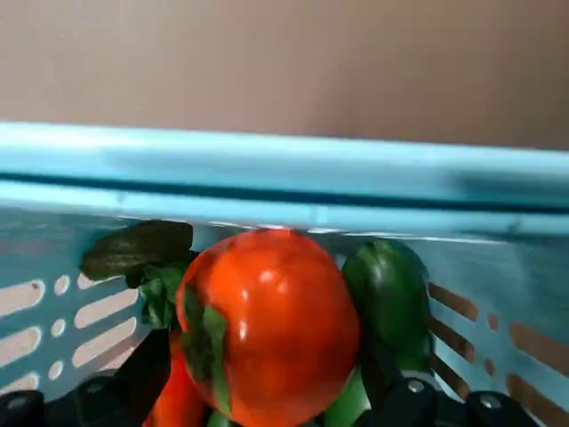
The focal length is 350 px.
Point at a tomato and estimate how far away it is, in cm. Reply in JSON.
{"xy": [277, 288], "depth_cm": 12.4}
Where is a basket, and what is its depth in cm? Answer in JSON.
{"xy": [481, 213], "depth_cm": 6.0}
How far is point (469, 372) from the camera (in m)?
0.134
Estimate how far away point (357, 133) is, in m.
0.197
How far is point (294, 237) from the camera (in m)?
0.142
